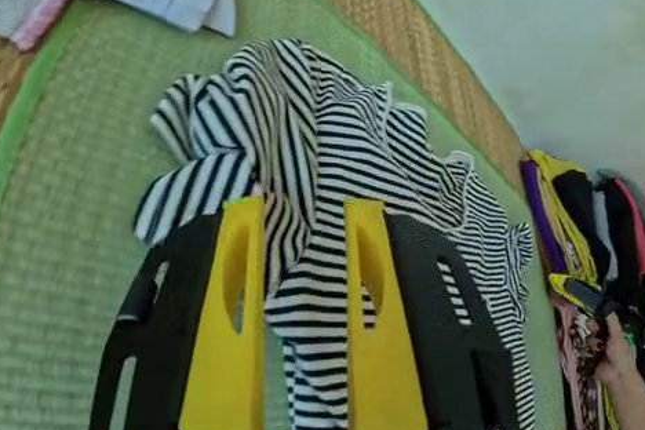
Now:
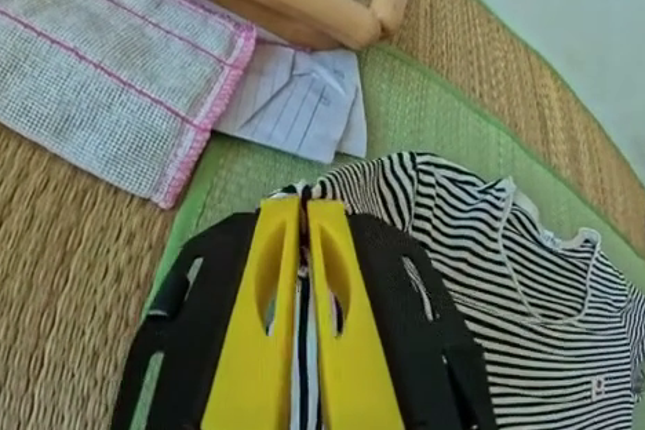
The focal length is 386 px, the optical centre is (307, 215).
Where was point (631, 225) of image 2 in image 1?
[504, 161]
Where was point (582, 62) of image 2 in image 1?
[454, 6]
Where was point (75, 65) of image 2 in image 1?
out of view
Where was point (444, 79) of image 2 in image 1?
out of view
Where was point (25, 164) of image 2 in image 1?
out of view
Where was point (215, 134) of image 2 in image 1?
out of view
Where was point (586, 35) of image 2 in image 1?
out of view
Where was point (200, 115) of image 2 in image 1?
out of view
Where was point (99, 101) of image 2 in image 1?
out of view
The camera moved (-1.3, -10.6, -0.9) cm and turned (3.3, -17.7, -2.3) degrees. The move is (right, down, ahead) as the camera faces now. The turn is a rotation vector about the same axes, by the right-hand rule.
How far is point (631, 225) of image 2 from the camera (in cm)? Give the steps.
In image 1: (504, 161)
Lens distortion: too large to triangulate
Depth: about 88.2 cm
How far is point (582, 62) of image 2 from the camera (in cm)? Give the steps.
In image 1: (454, 6)
Lens distortion: too large to triangulate
Depth: about 77.8 cm
